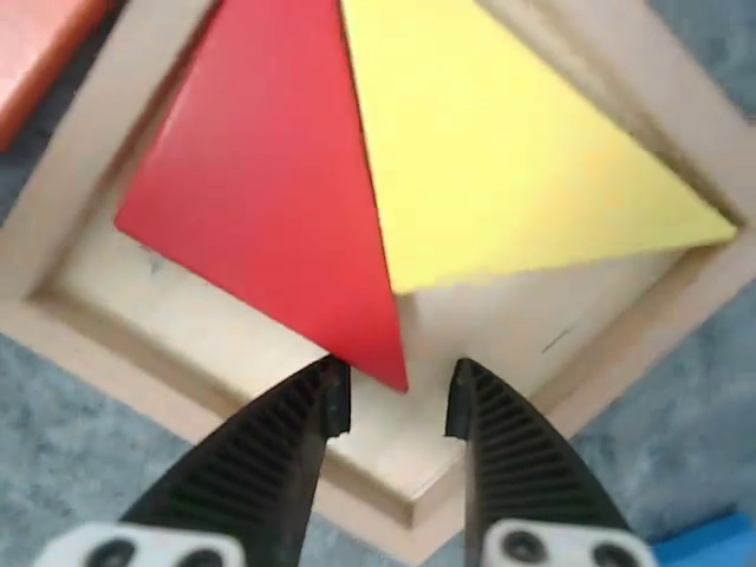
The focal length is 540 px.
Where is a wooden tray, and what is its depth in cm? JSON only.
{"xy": [154, 336], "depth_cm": 13.9}
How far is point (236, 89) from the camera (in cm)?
11.0
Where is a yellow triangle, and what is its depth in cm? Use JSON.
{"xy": [502, 176], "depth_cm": 11.7}
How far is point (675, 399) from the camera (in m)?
0.14
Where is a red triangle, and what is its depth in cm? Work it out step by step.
Pixel: (251, 191)
Opposite edges: (123, 231), (369, 185)
Span in the image = sqrt((369 - 123)**2 + (231 - 185)**2) = 250 px
Physical span ~ 5.6 cm
Depth = focal length * physical span / span in the image = 540 * 5.6 / 250 = 12.1 cm
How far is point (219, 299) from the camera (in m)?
0.14
